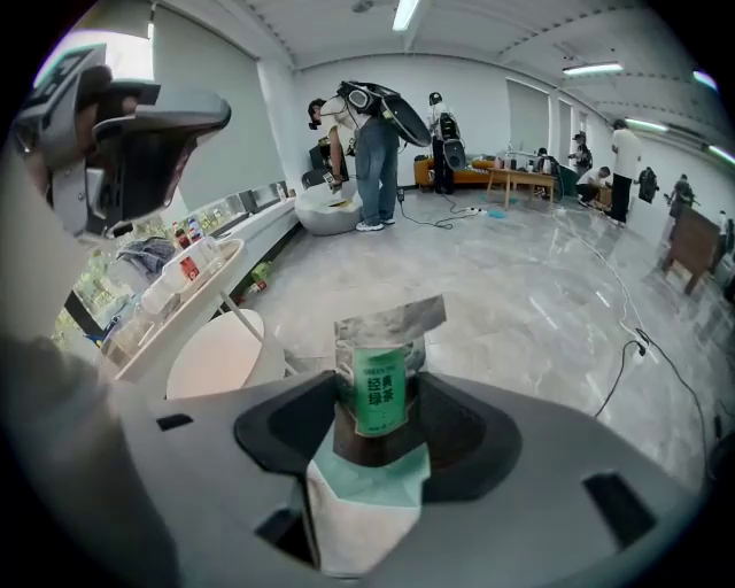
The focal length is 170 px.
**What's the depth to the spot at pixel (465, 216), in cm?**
Around 155.4 cm

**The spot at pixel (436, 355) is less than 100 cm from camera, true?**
Yes

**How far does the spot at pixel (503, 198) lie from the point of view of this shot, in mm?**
Around 2088 mm

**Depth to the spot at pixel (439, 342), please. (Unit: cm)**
Around 58.0 cm

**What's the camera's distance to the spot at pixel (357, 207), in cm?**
Around 159.0 cm

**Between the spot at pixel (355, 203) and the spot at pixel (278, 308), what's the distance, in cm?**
Around 128.2 cm

